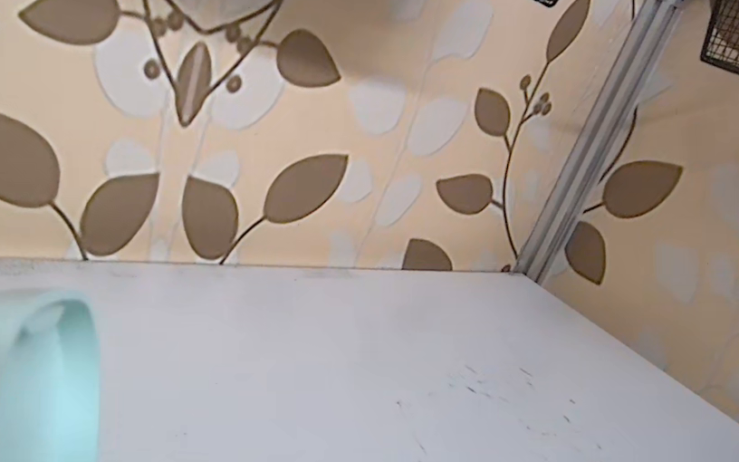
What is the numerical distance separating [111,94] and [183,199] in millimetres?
133

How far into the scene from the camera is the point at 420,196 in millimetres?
831

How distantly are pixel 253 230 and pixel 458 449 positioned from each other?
318 mm

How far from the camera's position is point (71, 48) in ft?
1.625

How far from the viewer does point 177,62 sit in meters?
0.560

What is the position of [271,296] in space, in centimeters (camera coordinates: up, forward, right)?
(-6.5, 63.1, -10.7)

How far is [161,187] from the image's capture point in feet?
1.976

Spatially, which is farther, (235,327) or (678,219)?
(678,219)

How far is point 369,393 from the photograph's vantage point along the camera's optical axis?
1.764 feet

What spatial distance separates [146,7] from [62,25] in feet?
0.252

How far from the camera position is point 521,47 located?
82.0cm

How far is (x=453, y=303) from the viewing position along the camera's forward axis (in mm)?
783

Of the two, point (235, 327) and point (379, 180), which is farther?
point (379, 180)

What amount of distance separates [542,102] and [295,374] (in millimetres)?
532

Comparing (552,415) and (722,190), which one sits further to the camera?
(722,190)

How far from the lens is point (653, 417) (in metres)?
0.704

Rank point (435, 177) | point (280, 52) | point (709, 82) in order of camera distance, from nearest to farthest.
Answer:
point (280, 52) → point (435, 177) → point (709, 82)

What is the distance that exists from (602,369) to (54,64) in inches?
25.80

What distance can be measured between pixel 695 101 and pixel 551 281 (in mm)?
281

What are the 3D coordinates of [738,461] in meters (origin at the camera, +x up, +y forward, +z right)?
(-0.211, 0.687, 0.338)

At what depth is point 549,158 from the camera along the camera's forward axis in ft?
3.103

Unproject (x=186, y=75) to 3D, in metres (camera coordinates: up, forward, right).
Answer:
(0.141, 0.570, -0.179)

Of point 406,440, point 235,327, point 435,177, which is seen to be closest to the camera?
point 406,440
